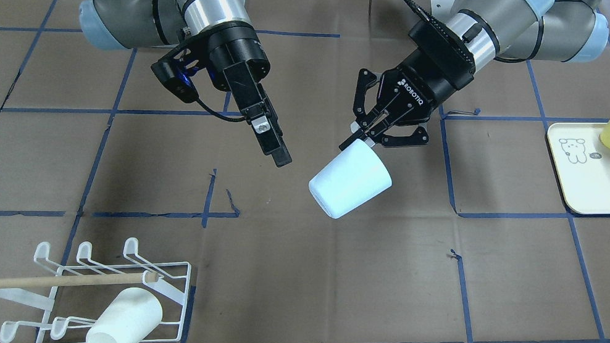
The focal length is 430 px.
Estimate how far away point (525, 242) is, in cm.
84.1
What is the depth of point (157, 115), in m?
0.948
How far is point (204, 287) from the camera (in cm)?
77.0
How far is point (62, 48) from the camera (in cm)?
103.3
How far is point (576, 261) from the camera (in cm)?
82.9
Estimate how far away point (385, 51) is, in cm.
108.1
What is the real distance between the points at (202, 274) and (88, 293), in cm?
19.4
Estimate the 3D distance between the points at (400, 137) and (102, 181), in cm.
66.6
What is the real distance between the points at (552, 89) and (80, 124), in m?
1.074
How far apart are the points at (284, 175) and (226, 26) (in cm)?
42.1
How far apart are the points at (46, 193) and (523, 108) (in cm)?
102.1
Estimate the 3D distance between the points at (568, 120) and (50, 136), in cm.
113.7
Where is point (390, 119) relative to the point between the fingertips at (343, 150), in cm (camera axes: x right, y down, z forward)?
6.0, -3.9, -1.6
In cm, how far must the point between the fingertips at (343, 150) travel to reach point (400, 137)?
7.5
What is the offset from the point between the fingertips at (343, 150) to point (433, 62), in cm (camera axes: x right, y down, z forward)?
11.1, -10.7, -3.1
